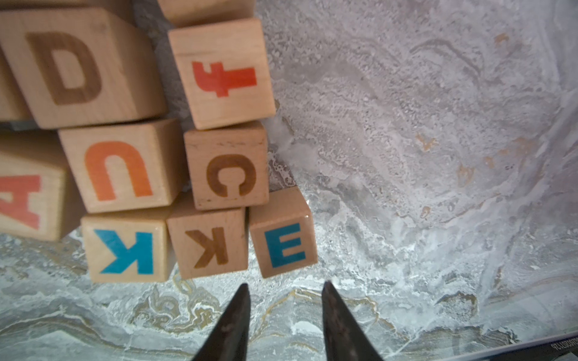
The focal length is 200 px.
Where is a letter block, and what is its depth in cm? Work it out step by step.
Pixel: (219, 51)
Edges: (181, 81), (268, 66)
Size in pixels = √((268 − 181)² + (81 − 66)²) = 88 px
Actual size ≈ 2.9 cm
Depth = focal length × actual size ÷ size in pixels = 200 × 2.9 ÷ 88 = 6.6 cm
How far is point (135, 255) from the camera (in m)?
0.083
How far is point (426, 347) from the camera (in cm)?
19.6
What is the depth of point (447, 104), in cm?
11.9
